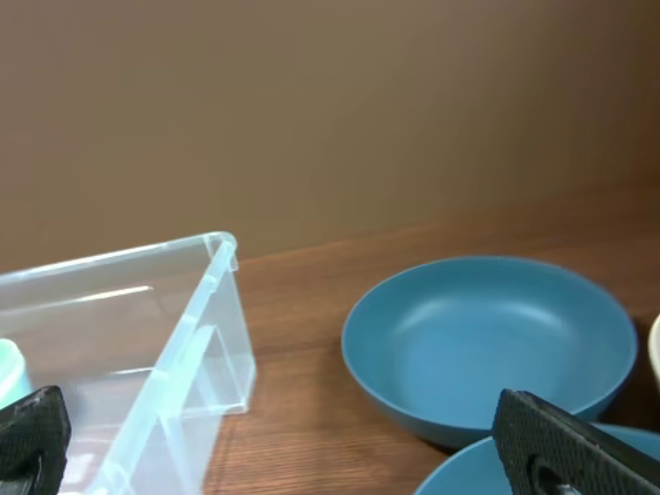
Which sits further from the lens, the spot at pixel [205, 308] or the spot at pixel [345, 348]?

The spot at pixel [345, 348].

Is the spot at pixel [211, 68] further away from the camera than the spot at pixel [32, 217]? (yes/no)

No.

how much further is the spot at pixel [167, 63] than the spot at pixel [590, 370] from the cam
Don't use digits.

Two hundred five millimetres.

